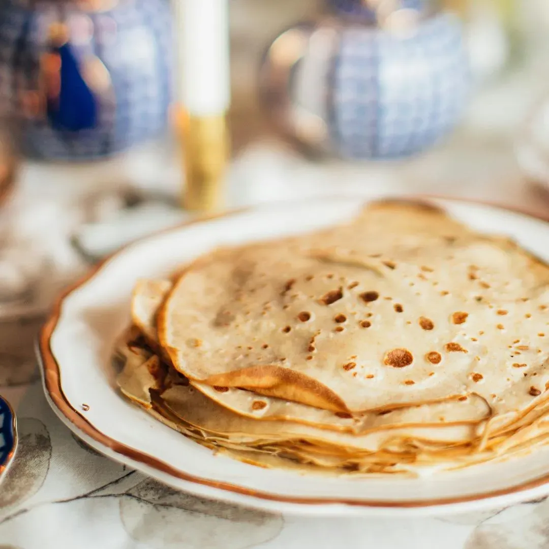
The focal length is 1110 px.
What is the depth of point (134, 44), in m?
0.669
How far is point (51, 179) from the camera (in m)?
0.684
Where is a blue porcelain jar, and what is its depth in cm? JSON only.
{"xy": [369, 84], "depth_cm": 65.6}
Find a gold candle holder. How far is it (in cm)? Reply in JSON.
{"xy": [204, 159], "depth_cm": 63.9}
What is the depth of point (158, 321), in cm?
48.0
